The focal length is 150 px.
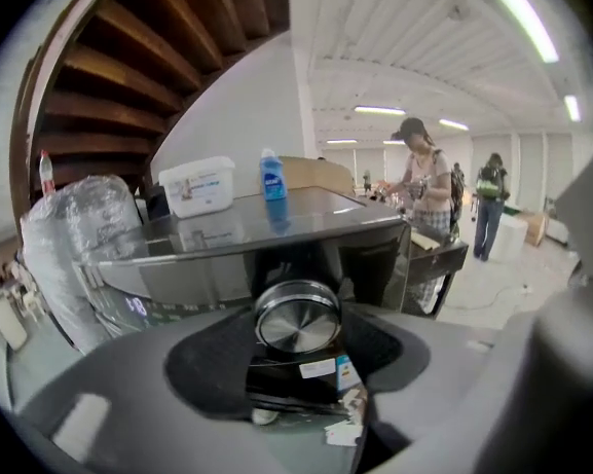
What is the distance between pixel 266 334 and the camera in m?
0.10

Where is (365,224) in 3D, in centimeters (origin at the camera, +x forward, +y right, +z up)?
(10.9, 5.1, 0.9)

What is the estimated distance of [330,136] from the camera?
3662 mm

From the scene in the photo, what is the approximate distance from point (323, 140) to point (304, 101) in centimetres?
259.3

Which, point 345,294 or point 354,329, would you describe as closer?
point 354,329

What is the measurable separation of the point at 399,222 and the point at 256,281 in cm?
11.7

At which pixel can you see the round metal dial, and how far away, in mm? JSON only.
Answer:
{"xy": [298, 316], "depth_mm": 96}

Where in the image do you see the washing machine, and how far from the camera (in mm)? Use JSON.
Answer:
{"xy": [375, 254], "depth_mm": 111}

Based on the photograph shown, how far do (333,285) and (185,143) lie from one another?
188.6cm

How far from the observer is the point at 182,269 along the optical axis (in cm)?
10.5

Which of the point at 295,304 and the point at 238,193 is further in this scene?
the point at 238,193

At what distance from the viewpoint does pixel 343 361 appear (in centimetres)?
14.3

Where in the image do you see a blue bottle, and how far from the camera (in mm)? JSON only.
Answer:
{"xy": [271, 179], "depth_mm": 321}

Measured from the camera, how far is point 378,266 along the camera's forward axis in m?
0.11

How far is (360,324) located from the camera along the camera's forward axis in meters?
0.07

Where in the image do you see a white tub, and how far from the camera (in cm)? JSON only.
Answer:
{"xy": [197, 186], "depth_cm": 27.5}

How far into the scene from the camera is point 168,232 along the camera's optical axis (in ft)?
0.49

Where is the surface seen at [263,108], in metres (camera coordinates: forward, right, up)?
(1.215, -0.318, 1.242)

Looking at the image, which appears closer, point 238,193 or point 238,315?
point 238,315

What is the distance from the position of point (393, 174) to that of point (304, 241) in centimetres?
537.6

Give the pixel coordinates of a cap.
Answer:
[412, 128]

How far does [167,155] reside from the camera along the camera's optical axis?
4.080 feet
